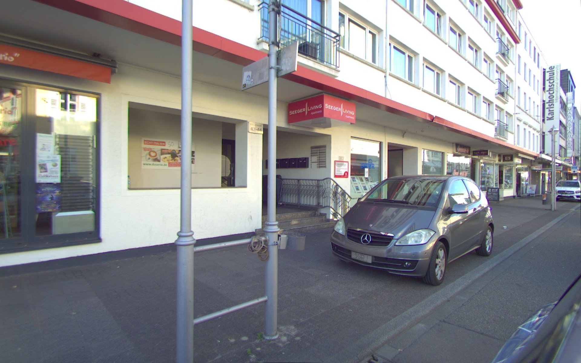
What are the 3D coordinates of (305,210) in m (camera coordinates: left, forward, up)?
(-0.55, 8.96, -0.93)

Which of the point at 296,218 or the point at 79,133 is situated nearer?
the point at 79,133

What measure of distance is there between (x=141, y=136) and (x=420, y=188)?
6497mm

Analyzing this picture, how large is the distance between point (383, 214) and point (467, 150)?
48.9 feet

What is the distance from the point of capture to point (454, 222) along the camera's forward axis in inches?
181

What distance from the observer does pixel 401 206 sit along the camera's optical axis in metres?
4.76

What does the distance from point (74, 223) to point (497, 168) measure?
968 inches

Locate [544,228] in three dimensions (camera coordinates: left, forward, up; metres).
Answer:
(-8.02, 9.34, -1.52)

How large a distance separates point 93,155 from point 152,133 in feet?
8.16

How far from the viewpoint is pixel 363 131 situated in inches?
400

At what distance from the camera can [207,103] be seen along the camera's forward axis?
629 centimetres

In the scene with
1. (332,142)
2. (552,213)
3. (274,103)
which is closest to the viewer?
(274,103)

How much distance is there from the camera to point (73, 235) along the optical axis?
4.80 meters

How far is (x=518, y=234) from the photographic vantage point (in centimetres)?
829

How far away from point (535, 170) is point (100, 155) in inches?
1497

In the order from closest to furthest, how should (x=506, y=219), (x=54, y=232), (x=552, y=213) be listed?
(x=54, y=232) → (x=506, y=219) → (x=552, y=213)

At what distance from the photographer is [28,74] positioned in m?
4.38

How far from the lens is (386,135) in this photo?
1115cm

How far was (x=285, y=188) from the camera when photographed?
1040 cm

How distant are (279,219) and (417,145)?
8116 millimetres

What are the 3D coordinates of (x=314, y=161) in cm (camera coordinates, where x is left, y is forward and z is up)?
(-90, 957, 49)

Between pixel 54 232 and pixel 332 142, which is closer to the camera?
pixel 54 232

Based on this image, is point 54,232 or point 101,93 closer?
point 54,232
